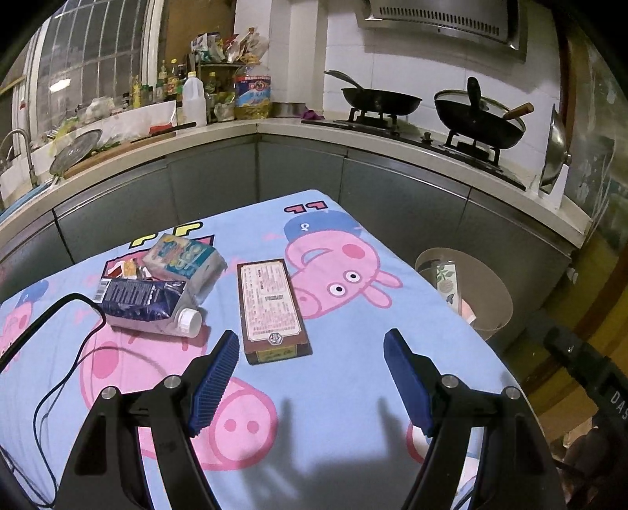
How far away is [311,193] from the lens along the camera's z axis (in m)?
0.474

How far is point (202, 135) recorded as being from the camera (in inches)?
24.84

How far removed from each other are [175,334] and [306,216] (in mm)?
291

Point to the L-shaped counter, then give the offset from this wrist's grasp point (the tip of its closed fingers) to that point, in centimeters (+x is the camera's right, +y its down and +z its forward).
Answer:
(235, 131), offset (-26.6, -52.6, 59.2)

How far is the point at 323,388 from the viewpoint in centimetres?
20.2

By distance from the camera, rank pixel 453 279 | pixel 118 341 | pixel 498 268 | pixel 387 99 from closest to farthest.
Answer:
1. pixel 118 341
2. pixel 453 279
3. pixel 498 268
4. pixel 387 99

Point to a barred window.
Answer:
(86,51)

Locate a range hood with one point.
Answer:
[443,19]

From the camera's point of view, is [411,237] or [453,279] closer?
[453,279]

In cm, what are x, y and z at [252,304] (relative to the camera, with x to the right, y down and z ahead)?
(-5.9, 3.5, 23.9)

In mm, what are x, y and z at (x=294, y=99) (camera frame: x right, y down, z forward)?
(-84, -923, 1070)

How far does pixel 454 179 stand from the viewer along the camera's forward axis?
19.95 inches

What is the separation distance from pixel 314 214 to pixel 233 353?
1.142 feet

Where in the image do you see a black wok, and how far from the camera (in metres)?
(380, 100), 0.637 metres

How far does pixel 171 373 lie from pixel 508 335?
89.0cm

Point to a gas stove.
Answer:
(415, 135)

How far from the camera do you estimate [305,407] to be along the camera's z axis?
188 millimetres

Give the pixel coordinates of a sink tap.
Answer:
[30,162]

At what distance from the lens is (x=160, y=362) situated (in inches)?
7.82

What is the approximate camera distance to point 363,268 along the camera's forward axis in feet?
1.068

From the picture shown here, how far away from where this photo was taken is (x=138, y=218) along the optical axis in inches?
22.81

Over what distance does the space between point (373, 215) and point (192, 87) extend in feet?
2.864

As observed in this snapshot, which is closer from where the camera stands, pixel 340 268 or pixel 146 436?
pixel 146 436
